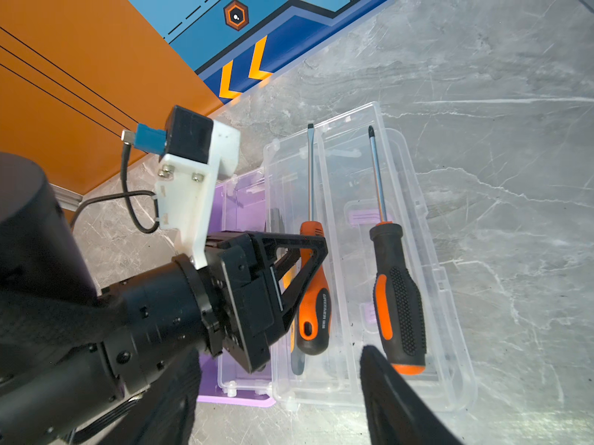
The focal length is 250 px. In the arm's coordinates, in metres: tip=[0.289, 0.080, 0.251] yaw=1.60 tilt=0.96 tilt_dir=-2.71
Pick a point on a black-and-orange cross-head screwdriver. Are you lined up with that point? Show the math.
Black-and-orange cross-head screwdriver: at (398, 300)
Going straight down, the gripper lands at: (379, 333)
Error right in the image ≈ 0.037 m
Error up in the image ≈ 0.024 m
Image right, in the arm's axes = (cos(yaw), sin(yaw)) = (cos(1.60), sin(1.60)) = (-0.029, 1.000)
Image up, in the arm's axes = (-sin(yaw), cos(yaw)) = (-1.000, -0.029)
Move = error right × image right + error up × image up = 0.037 × (-0.029, 1.000) + 0.024 × (-1.000, -0.029) = (-0.025, 0.036) m
Goal = tip + move = (0.289, 0.080) + (-0.025, 0.036) = (0.264, 0.116) m
Length of the move = √((-0.025)² + 0.036²) = 0.044 m
Lined up (within 0.02 m)? 0.044 ≥ 0.02, so no
